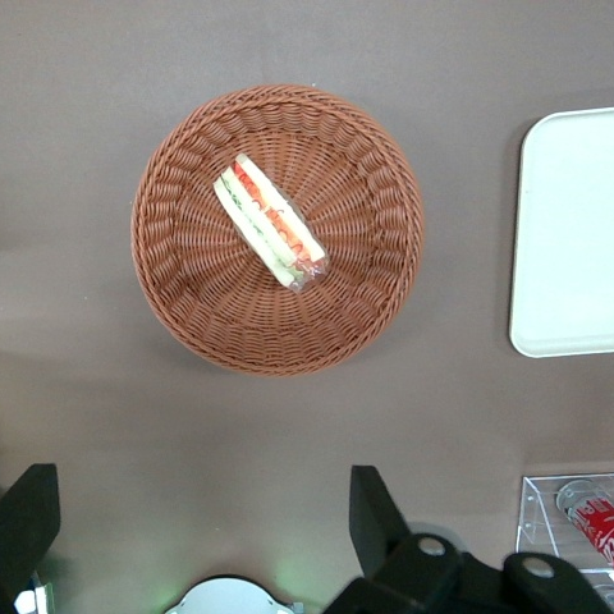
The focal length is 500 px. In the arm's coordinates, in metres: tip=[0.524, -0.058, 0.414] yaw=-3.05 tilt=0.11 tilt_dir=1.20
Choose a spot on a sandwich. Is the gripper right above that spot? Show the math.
Sandwich: at (270, 220)
Where the gripper would land: (249, 265)
Gap right in the picture ≈ 0.022 m
Gap up in the picture ≈ 0.055 m
Picture right, in the arm's axes = (cos(yaw), sin(yaw)) = (cos(-3.05), sin(-3.05)) = (-0.996, -0.091)
Picture up, in the arm's axes = (-sin(yaw), cos(yaw)) = (0.091, -0.996)
Move = gap right × picture right + gap up × picture up = 0.022 × (-0.996, -0.091) + 0.055 × (0.091, -0.996) = (-0.017, -0.057) m
Goal = tip + move = (0.524, -0.058) + (-0.017, -0.057) = (0.507, -0.115) m
Length of the move = √((-0.017)² + (-0.057)²) = 0.059 m
Lined up (within 0.02 m)? 0.059 ≥ 0.02, so no
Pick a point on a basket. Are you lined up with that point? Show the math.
Basket: at (178, 256)
Where the gripper would land: (249, 265)
Gap right in the picture ≈ -0.079 m
Gap up in the picture ≈ 0.010 m
Picture right, in the arm's axes = (cos(yaw), sin(yaw)) = (cos(-3.05), sin(-3.05)) = (-0.996, -0.091)
Picture up, in the arm's axes = (-sin(yaw), cos(yaw)) = (0.091, -0.996)
Move = gap right × picture right + gap up × picture up = -0.079 × (-0.996, -0.091) + 0.010 × (0.091, -0.996) = (0.080, -0.003) m
Goal = tip + move = (0.524, -0.058) + (0.080, -0.003) = (0.604, -0.061) m
Length of the move = √(0.080² + (-0.003)²) = 0.080 m
Lined up (within 0.02 m)? 0.080 ≥ 0.02, so no
